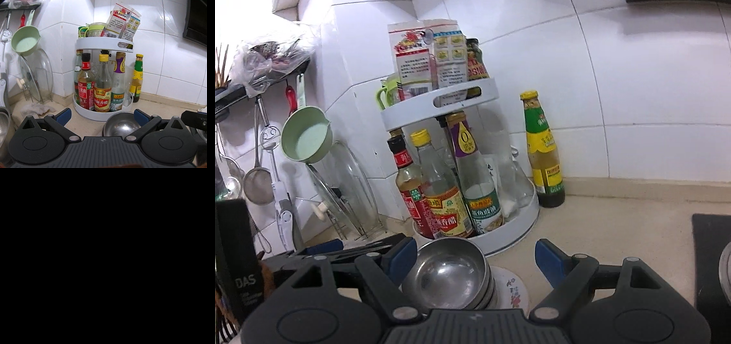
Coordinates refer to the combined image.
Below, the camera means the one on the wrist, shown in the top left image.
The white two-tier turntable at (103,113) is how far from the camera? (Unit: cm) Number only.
35.4
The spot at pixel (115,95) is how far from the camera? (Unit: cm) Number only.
37.2
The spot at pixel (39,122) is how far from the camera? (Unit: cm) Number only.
7.8
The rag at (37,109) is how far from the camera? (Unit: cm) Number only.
35.1
